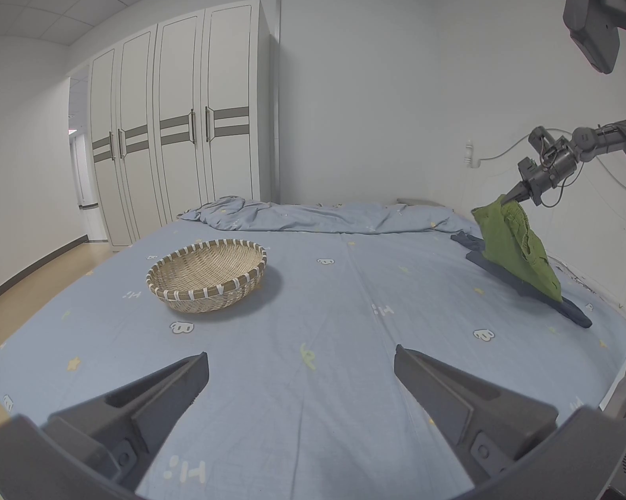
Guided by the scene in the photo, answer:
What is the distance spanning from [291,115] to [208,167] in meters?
0.878

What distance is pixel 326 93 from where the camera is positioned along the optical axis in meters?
1.533

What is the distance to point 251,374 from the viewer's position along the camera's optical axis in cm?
26.7

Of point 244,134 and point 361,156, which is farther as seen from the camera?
point 361,156

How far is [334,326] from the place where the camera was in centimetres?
37.6

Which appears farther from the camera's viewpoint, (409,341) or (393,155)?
(393,155)

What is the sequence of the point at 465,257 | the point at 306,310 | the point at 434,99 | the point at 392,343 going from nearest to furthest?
the point at 392,343, the point at 306,310, the point at 465,257, the point at 434,99

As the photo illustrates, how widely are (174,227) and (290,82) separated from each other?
1545 millimetres

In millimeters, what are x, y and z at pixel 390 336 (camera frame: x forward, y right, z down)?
(351, 145, 160)

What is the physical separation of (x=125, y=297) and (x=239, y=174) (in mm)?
1112

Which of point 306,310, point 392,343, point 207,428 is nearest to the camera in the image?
point 207,428

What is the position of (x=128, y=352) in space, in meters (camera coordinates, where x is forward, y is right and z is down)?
(0.253, -0.323, 0.181)

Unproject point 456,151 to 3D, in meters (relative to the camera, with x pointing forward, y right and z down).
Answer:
(1.401, 1.187, -0.815)

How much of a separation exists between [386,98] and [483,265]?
1707 millimetres

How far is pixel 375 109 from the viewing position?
160.0 centimetres

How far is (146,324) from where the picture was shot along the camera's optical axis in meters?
0.322

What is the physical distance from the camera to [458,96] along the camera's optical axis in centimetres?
124.4

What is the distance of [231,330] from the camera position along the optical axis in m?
0.343

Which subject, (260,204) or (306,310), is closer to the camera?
(306,310)

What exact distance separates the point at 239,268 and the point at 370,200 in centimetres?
167.2

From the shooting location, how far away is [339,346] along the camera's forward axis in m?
0.332

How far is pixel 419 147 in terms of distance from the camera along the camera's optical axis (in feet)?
5.717

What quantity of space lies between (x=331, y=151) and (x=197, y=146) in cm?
111.4
